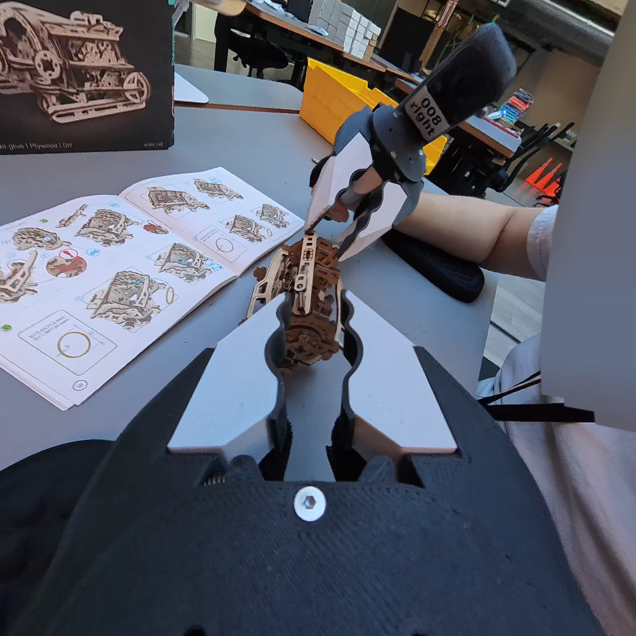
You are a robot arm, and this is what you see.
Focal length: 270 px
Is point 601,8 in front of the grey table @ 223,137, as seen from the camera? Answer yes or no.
no
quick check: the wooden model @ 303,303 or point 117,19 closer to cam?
the wooden model @ 303,303
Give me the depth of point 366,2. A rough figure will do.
roughly 445 cm
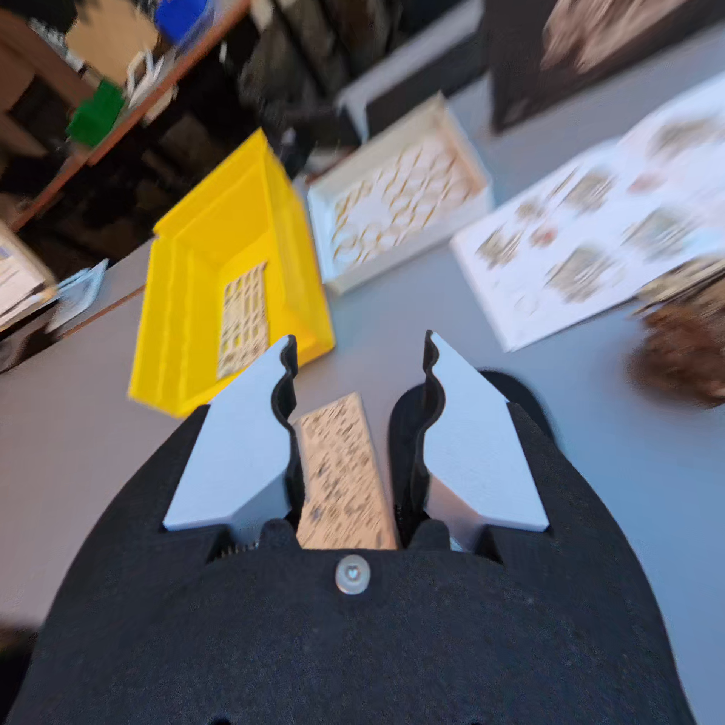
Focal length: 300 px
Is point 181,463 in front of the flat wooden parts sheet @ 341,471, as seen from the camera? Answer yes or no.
yes
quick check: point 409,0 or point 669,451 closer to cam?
point 669,451
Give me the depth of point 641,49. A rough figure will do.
roughly 27 cm
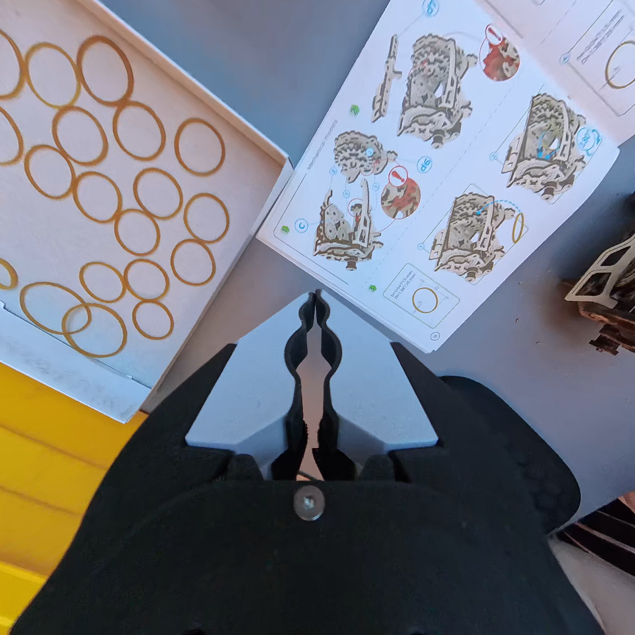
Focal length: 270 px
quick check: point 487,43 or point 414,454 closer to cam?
point 414,454
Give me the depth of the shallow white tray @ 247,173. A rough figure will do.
roughly 15 cm
